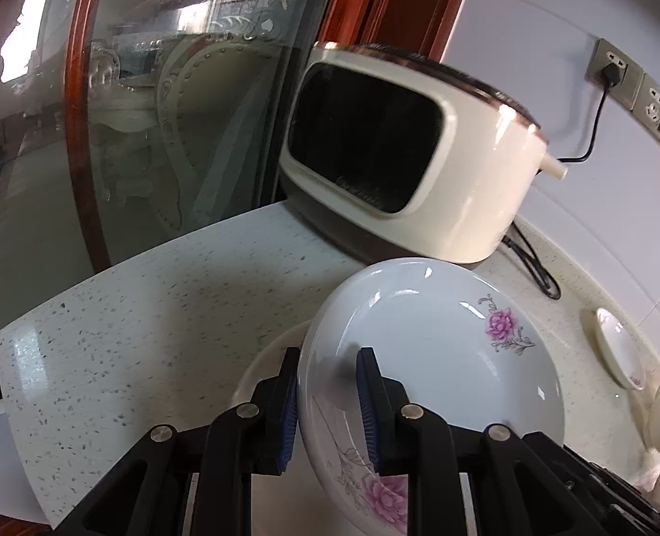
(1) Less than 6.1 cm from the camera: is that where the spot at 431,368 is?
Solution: No.
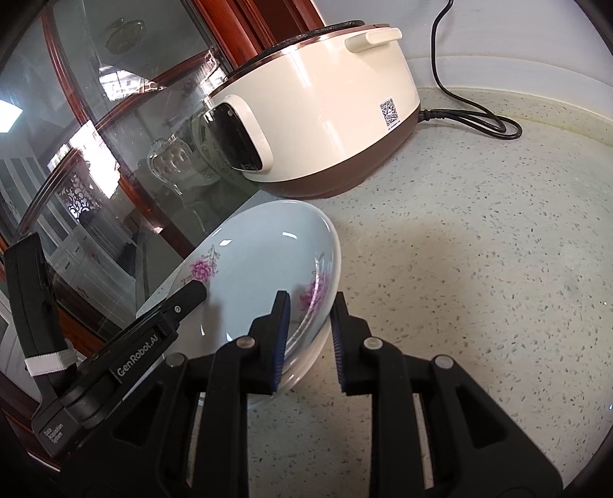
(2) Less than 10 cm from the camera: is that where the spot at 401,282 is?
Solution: No.
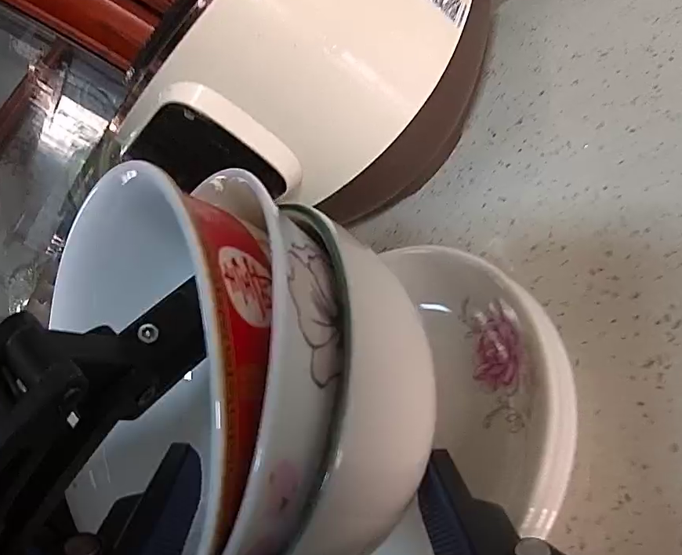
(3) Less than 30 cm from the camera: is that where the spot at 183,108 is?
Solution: Yes.
